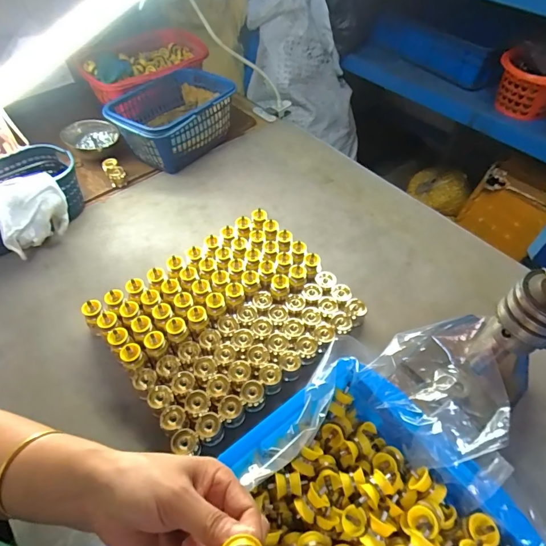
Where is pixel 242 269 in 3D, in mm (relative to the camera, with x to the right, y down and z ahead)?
(-46, -6, 561)

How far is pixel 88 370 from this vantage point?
50.5 cm

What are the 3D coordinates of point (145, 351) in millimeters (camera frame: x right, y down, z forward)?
(-169, 105, 494)

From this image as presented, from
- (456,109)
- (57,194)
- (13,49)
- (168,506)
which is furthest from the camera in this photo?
(456,109)

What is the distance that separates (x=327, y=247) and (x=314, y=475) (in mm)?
379

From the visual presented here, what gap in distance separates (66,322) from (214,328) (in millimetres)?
223

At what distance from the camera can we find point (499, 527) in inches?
12.44

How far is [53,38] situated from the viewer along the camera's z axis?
2.639 feet

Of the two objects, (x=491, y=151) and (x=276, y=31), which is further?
(x=491, y=151)

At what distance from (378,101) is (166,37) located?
86.0 centimetres

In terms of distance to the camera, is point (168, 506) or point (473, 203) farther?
point (473, 203)

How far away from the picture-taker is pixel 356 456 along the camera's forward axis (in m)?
0.381

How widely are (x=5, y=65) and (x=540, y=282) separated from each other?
1.136 meters

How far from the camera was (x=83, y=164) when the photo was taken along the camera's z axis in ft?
2.519

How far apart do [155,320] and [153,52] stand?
28.48 inches

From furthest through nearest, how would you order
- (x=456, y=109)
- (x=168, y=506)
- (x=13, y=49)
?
1. (x=456, y=109)
2. (x=13, y=49)
3. (x=168, y=506)

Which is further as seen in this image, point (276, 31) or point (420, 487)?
point (276, 31)

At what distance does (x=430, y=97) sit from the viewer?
1.218m

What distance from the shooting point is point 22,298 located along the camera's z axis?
0.575 m

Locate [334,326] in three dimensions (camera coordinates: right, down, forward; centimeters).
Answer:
(8.8, 7.6, 52.8)

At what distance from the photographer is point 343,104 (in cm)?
123.6

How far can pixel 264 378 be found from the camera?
47.6 cm

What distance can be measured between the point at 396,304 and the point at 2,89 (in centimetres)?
106.4
